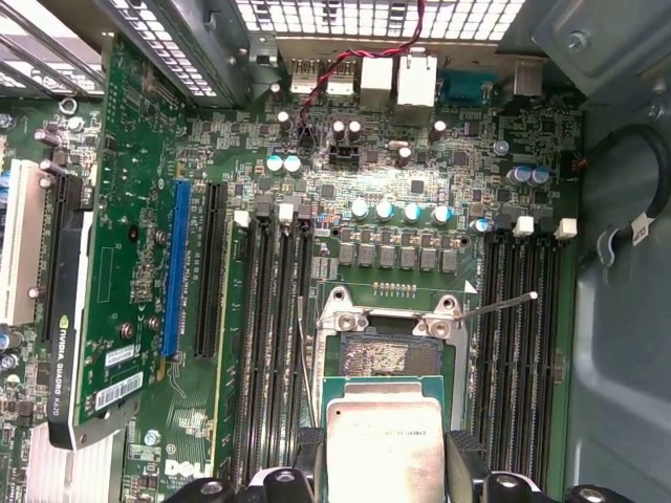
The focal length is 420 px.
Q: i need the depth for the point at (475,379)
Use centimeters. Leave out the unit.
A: 20.8
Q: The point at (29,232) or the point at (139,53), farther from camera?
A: point at (29,232)
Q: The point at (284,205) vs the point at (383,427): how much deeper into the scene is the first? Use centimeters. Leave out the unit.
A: 5.4
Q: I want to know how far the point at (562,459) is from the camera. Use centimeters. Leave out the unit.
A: 20.5
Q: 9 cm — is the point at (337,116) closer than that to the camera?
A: no
